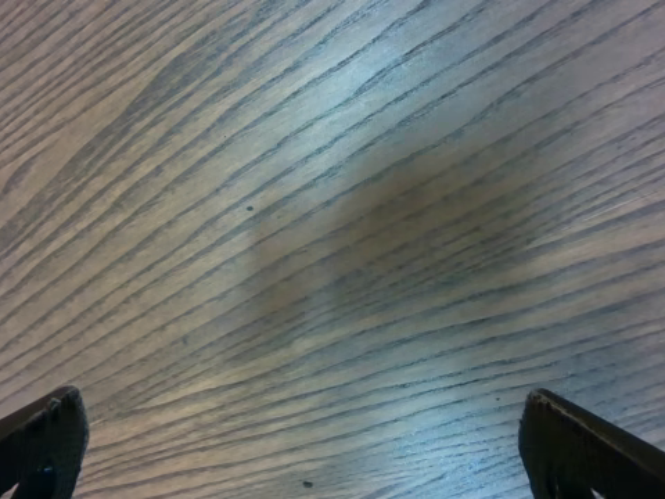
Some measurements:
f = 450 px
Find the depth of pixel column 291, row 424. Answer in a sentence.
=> Its depth is about 19 cm.
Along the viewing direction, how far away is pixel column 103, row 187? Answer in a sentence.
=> The camera is 18 cm from pixel column 103, row 187.
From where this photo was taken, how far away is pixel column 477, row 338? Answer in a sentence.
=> Pixel column 477, row 338 sits about 17 cm away.
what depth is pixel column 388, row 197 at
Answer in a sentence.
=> It's about 16 cm away.
